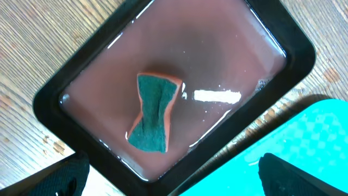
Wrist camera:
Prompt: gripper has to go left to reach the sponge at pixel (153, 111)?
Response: Yes

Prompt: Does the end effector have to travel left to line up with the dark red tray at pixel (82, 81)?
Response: Yes

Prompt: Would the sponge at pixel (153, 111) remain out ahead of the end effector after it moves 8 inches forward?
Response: No

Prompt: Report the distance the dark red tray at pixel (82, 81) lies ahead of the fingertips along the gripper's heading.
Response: 5.3 inches or so.

